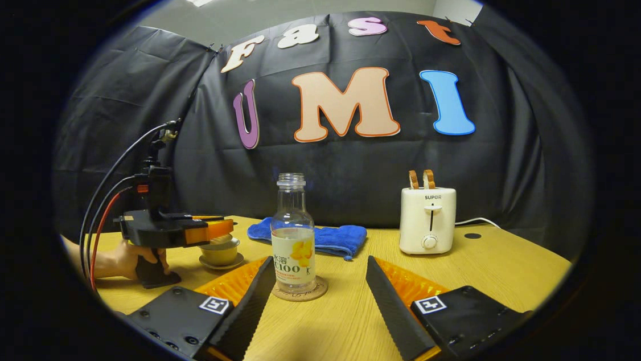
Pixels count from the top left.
camera-to-pale teacup seen at (220, 253) distance (centimeters)	28
camera range to the point at (288, 140) (centimeters)	68
estimated 3D distance, the pale teacup seen at (220, 253) to the point at (288, 140) (centimeters)	52
Euclidean distance the round coaster seen at (300, 291) to the point at (253, 102) (centimeters)	79
